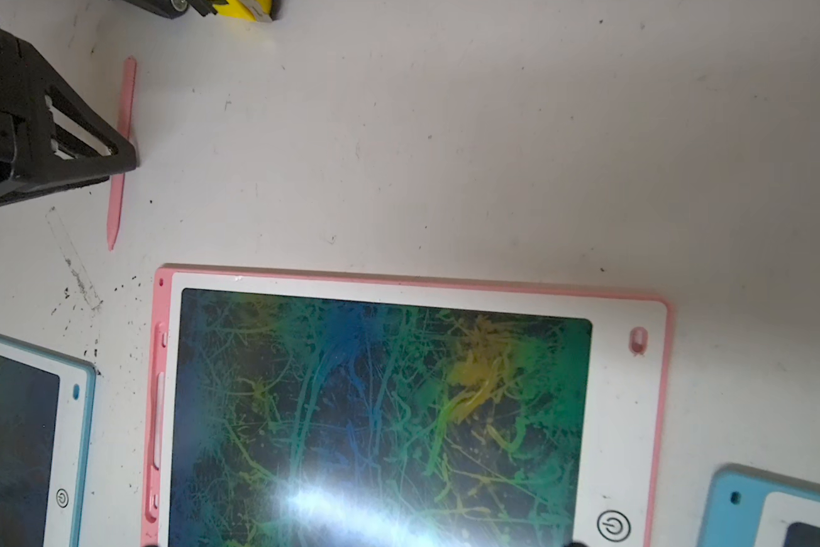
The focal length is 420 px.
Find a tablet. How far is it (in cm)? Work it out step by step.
Pixel: (395, 434)
Edge pixels: (146, 465), (648, 511)
Size in pixels = sqrt((648 - 146)**2 + (511 - 465)**2) = 504 px
Actual size ~ 28.0 cm
Depth = focal length * actual size / size in pixels = 420 * 28.0 / 504 = 23.3 cm
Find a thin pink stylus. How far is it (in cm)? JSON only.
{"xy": [131, 64], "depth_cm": 28.2}
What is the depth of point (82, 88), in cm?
29.8
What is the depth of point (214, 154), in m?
0.260
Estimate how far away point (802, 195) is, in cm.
16.4
